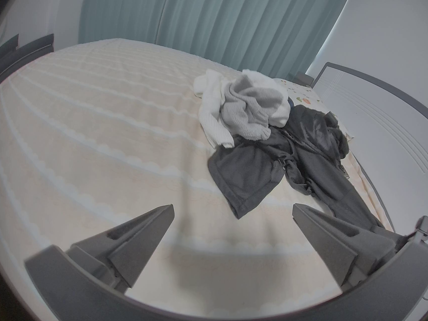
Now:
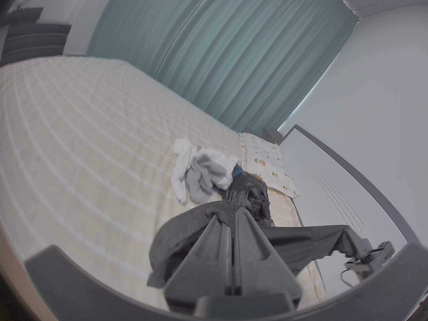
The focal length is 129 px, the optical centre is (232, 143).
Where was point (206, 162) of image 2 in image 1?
[248, 88]
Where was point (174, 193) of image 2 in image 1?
[208, 137]
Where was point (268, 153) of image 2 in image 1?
[306, 95]
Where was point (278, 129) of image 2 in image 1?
[307, 73]
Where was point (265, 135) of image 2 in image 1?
[294, 80]
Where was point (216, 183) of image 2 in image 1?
[268, 116]
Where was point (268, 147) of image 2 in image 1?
[302, 90]
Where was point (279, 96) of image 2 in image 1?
[300, 34]
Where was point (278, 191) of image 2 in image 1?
hidden
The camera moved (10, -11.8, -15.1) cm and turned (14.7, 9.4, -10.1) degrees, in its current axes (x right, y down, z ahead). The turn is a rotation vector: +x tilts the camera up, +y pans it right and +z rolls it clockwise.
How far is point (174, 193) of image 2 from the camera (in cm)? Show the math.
Match in image 1: (208, 137)
Lens distortion: too large to triangulate
Depth by eye ≈ 38.1 cm
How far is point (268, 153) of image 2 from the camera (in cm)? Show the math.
Match in image 1: (306, 95)
Lens distortion: too large to triangulate
Depth by eye ≈ 109.3 cm
